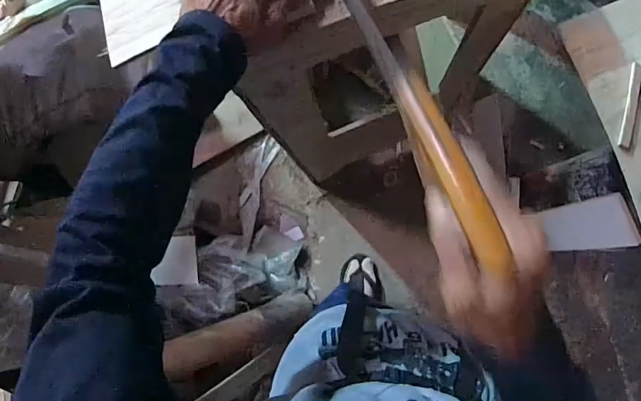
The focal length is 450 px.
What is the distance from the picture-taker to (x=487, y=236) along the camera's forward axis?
9.86 inches

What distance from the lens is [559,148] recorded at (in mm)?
1360

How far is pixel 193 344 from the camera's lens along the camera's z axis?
0.956m

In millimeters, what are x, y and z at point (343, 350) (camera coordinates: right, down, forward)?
(26, 164, 471)

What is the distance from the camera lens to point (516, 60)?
1305 millimetres

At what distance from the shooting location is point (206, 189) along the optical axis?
56.54 inches

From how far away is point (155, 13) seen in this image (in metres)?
0.383

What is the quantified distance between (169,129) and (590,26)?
1.641 feet

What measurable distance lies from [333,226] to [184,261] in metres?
0.538

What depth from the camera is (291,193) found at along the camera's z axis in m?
1.384

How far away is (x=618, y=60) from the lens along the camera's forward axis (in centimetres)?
44.6

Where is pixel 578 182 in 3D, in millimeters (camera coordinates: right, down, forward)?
(609, -23, 933)

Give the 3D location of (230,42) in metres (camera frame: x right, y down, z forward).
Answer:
(-0.074, -0.128, 0.344)

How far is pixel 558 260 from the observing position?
1257mm
